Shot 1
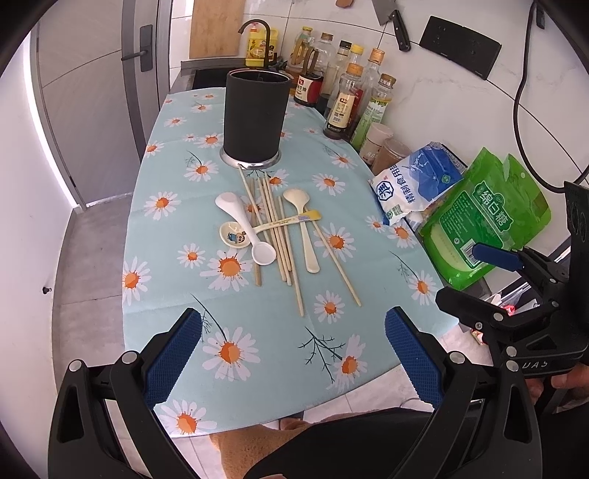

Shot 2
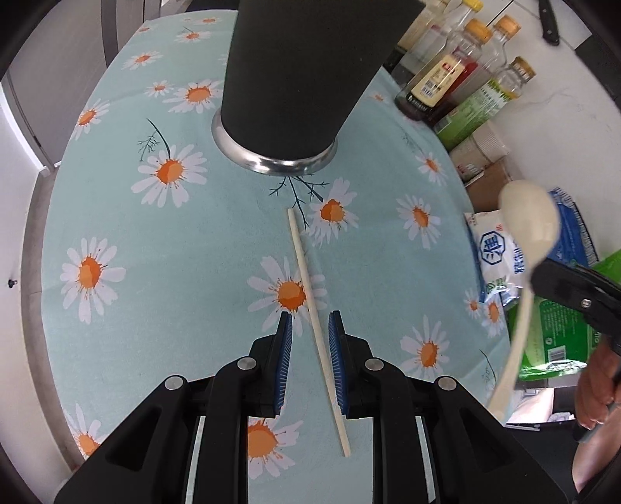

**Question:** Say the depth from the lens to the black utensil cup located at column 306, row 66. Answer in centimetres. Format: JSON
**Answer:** {"value_cm": 10}

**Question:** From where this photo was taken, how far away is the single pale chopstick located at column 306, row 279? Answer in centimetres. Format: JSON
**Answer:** {"value_cm": 16}

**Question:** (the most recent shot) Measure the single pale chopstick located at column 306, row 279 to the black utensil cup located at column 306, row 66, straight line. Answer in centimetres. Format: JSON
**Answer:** {"value_cm": 14}

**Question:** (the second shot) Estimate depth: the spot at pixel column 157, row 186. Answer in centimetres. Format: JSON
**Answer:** {"value_cm": 15}

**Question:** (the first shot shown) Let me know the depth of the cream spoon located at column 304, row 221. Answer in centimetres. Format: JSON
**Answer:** {"value_cm": 33}

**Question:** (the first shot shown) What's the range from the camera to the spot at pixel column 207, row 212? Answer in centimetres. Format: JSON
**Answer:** {"value_cm": 32}

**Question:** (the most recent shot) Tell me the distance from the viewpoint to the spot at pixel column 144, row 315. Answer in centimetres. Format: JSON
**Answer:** {"value_cm": 12}

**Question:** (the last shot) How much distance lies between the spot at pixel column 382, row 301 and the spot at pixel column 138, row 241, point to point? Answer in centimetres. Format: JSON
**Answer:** {"value_cm": 19}

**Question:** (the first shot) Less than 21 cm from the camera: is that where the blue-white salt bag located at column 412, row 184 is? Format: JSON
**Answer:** {"value": false}

